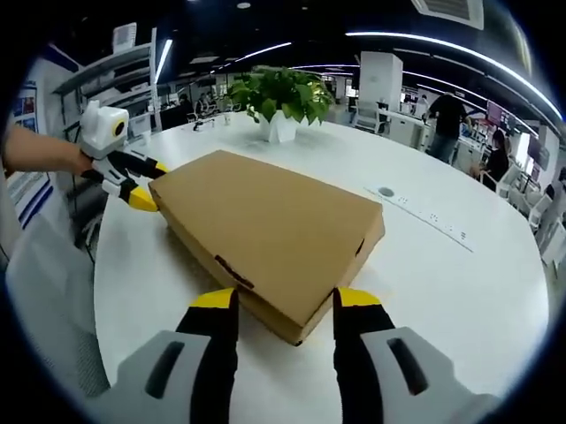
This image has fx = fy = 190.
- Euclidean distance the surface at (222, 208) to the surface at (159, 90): 7.260 metres
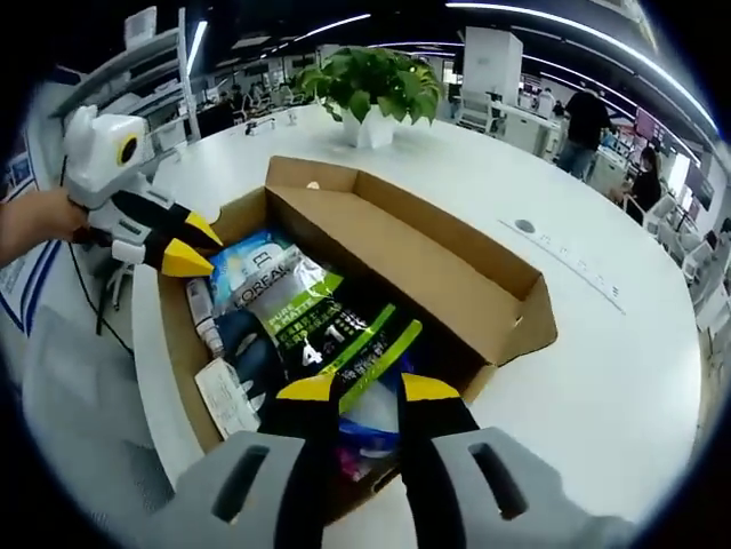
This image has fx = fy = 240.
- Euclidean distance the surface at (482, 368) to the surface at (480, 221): 0.300 metres
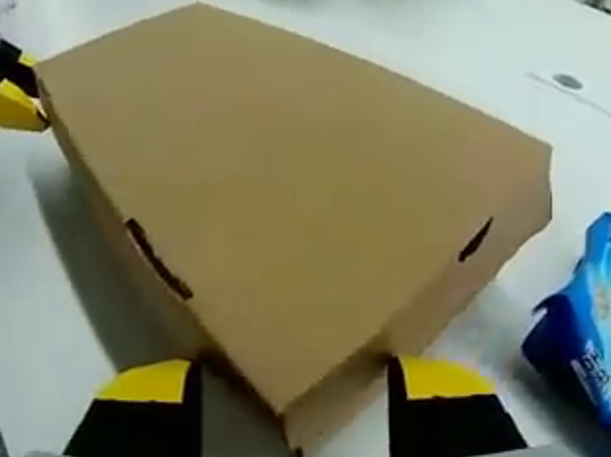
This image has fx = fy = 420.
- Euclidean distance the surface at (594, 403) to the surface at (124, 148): 0.232 metres
